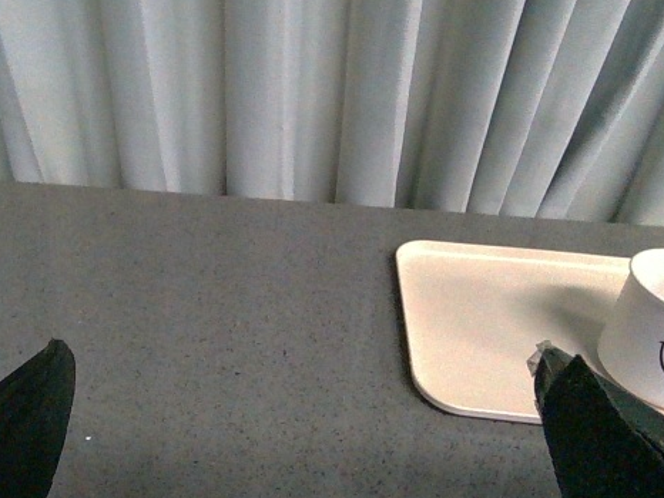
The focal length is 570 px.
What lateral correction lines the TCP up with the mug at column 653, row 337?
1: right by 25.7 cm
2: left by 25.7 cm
1
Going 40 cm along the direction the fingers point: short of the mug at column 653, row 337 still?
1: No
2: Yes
1
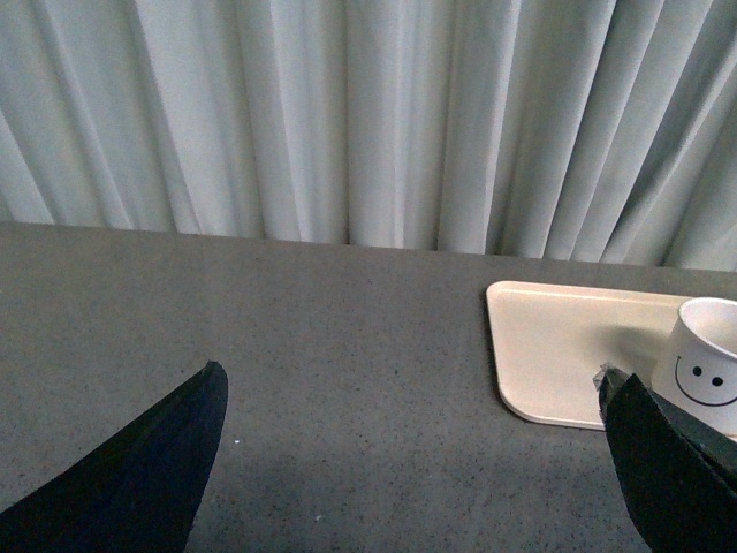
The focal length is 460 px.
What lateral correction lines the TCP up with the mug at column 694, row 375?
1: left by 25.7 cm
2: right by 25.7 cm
2
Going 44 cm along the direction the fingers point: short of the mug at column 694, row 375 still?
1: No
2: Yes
1
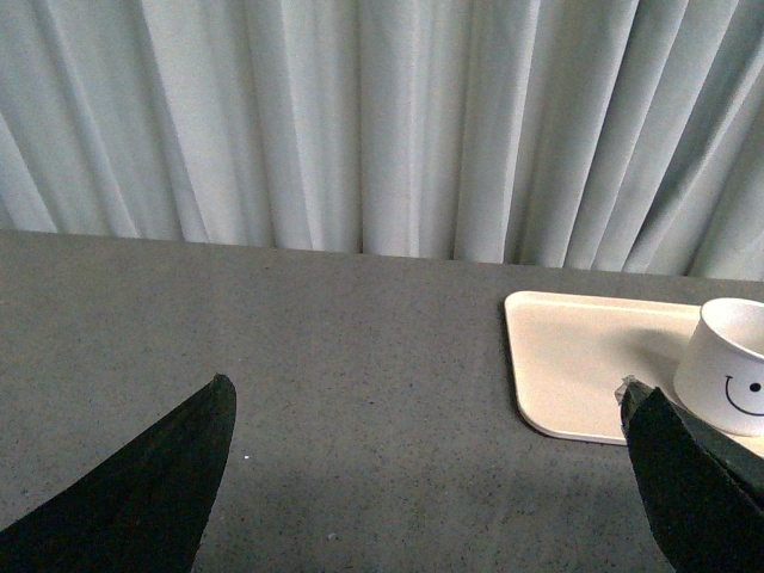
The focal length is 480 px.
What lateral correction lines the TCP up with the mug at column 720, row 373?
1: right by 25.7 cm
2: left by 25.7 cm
1
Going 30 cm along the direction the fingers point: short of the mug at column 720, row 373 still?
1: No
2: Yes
1
